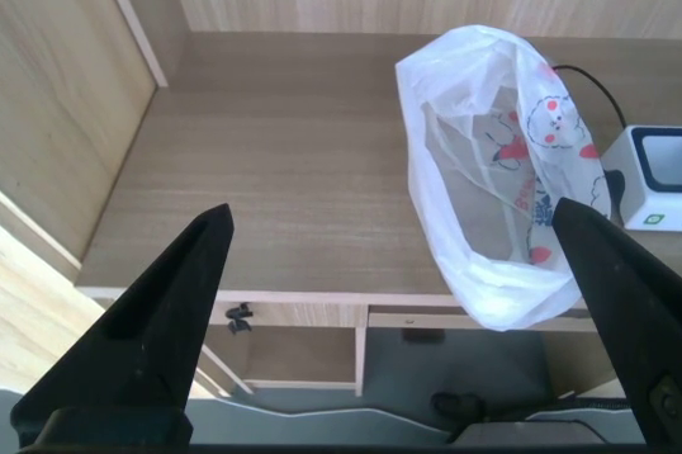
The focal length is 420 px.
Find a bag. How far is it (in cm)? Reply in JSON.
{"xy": [492, 188], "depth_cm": 52.7}
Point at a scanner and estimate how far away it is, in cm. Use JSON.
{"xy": [671, 175], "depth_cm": 47.0}
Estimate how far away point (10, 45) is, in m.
0.376
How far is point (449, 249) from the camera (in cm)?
38.5
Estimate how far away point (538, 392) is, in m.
1.090
